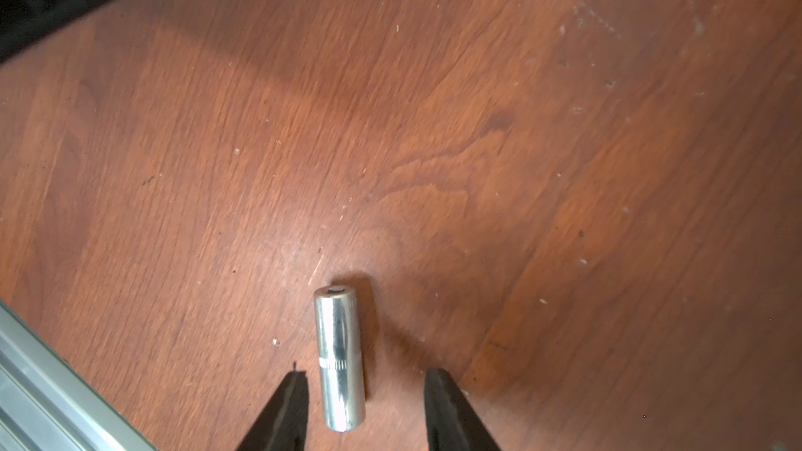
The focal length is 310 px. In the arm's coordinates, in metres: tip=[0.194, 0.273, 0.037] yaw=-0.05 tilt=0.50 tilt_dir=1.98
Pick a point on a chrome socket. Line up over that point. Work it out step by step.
Chrome socket: at (340, 358)
Going straight down, the gripper lands at: (389, 345)
Gap right in the image ~ -0.016 m
Gap up in the image ~ -0.001 m
Image right, in the arm's axes = (cos(yaw), sin(yaw)) = (cos(-0.05), sin(-0.05)) = (0.999, -0.050)
Image up, in the arm's axes = (-sin(yaw), cos(yaw)) = (0.050, 0.999)
Move = gap right * image right + gap up * image up = -0.016 * (0.999, -0.050) + (-0.001) * (0.050, 0.999) = (-0.016, 0.000) m
Target = tip + move = (0.194, 0.273) + (-0.016, 0.000) = (0.178, 0.273) m
Length of the move = sqrt((-0.016)**2 + 0.000**2) = 0.016 m
Lined up before the move (within 0.02 m)? 0.016 < 0.02, so yes
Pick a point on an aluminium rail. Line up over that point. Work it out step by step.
Aluminium rail: at (32, 397)
Going straight down, the gripper lands at: (389, 345)
Gap right in the image ~ -0.216 m
Gap up in the image ~ -0.058 m
Image right, in the arm's axes = (cos(yaw), sin(yaw)) = (cos(-0.05), sin(-0.05)) = (0.999, -0.050)
Image up, in the arm's axes = (-sin(yaw), cos(yaw)) = (0.050, 0.999)
Move = gap right * image right + gap up * image up = -0.216 * (0.999, -0.050) + (-0.058) * (0.050, 0.999) = (-0.219, -0.047) m
Target = tip + move = (0.194, 0.273) + (-0.219, -0.047) = (-0.025, 0.226) m
Length of the move = sqrt((-0.219)**2 + (-0.047)**2) = 0.224 m
Lined up before the move (within 0.02 m)? 0.224 >= 0.02, so no
